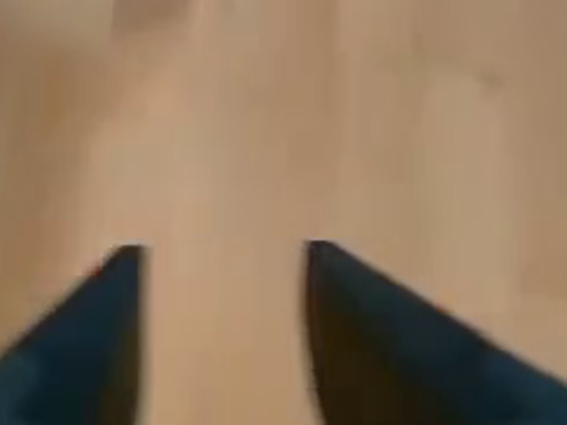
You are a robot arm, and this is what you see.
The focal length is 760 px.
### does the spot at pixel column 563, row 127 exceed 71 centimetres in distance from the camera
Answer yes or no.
No.

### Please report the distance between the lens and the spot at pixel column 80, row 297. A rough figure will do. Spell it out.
Eight centimetres.

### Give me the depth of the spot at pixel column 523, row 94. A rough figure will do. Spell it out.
Forty-eight centimetres.

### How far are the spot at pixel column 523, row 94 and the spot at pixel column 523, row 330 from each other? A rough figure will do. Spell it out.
Fourteen centimetres.

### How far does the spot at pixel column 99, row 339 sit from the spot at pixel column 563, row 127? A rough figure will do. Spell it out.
Forty-four centimetres.

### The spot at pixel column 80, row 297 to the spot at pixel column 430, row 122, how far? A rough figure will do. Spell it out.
Forty centimetres.

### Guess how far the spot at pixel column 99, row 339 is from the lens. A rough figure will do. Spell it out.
Seven centimetres.

